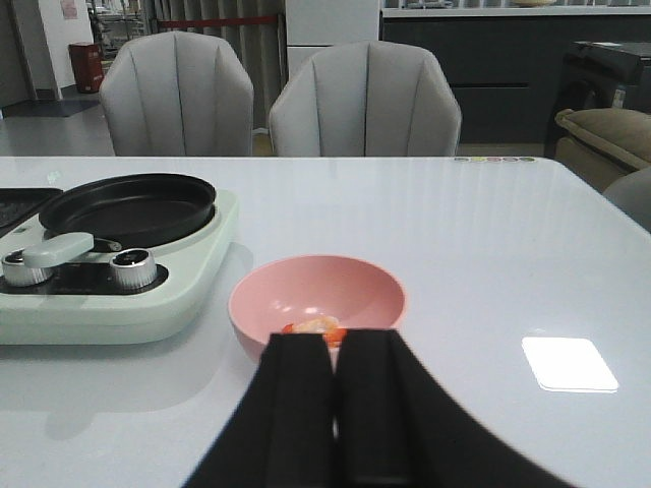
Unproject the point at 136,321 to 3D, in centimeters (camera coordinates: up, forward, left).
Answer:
(-6.5, 36.7, 13.6)

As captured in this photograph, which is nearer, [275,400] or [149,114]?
[275,400]

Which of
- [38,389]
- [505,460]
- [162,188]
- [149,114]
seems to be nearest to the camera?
[505,460]

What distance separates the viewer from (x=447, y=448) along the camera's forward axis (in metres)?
0.071

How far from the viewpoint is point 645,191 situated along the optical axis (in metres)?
0.672

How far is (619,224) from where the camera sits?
62.5cm

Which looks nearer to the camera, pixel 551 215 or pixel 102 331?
pixel 102 331

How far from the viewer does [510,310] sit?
453 millimetres

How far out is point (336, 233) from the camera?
2.008 feet

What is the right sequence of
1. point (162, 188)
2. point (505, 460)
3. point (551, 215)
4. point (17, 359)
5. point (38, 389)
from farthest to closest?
point (551, 215) > point (162, 188) > point (17, 359) > point (38, 389) > point (505, 460)

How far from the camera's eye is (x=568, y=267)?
52.5cm

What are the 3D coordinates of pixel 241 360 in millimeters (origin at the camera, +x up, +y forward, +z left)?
(-101, 394, 64)

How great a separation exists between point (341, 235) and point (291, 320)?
214 millimetres

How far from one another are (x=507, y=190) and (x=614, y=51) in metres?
1.398

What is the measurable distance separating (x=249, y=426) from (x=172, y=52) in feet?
6.068

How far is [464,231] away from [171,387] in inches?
15.35

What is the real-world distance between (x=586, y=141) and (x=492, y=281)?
3.927ft

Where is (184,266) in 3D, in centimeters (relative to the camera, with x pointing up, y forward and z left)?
(-2.8, 41.3, 11.4)

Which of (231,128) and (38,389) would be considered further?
(231,128)

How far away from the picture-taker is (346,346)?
4.17 inches

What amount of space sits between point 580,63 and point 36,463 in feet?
7.293

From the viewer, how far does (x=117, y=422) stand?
34.1 cm

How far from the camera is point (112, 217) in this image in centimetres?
52.1
